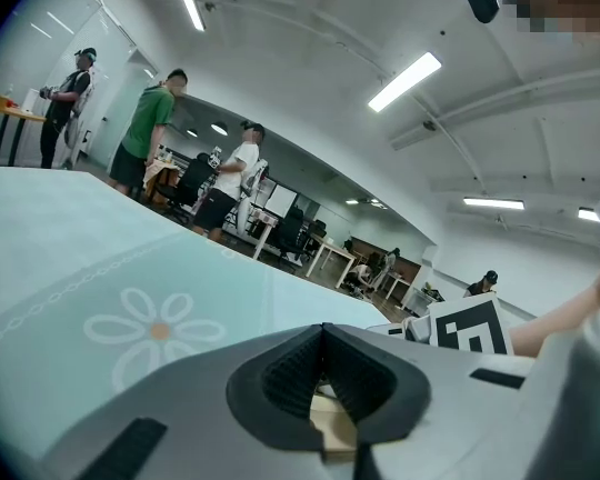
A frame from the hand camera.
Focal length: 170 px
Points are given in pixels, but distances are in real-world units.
A straight line from pixel (407, 175) to pixel (285, 115) would be 3.01 m long.
The estimated distance from pixel (227, 308) to pixel (223, 172) is 1.65 m.
Measured from the camera, pixel (378, 233) is 4.92 m away.
The distance separating pixel (378, 233) and pixel (210, 278) is roughly 5.32 m.
The distance between the lens and pixel (223, 172) is 1.55 m.
Depth-wise, of pixel (407, 175) and pixel (227, 308), the nearer is pixel (227, 308).
